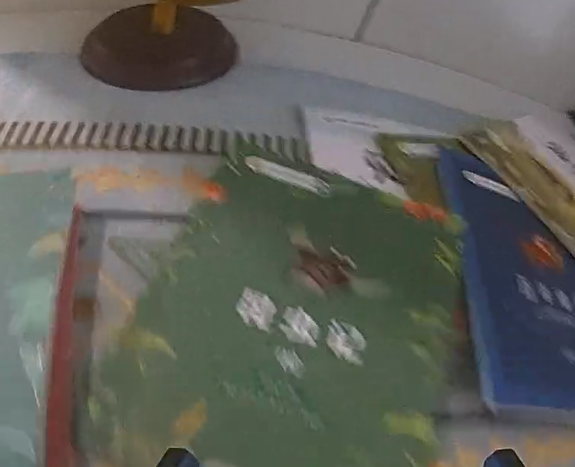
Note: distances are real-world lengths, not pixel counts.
Q1. What is the Euclidean distance between the point at x=422, y=14 and the point at x=183, y=70?
A1. ~279 millimetres

Q2. Measure the straight-line distance from the point at x=458, y=214 to the point at x=145, y=409.
A2. My estimate is 241 millimetres.

Q3. is the point at x=458, y=214 nearer to camera compared to the point at x=470, y=360
(Y/N)
A3. N

Q4. From the point at x=531, y=188, how far is the point at x=470, y=360?
A4. ~199 millimetres

Q5. What's the z-distance of the point at x=422, y=14 from the camera?
A5. 473 millimetres.

Q6. The point at x=145, y=409 or the point at x=183, y=70: which one is nearer the camera?
A6. The closer one is the point at x=145, y=409.

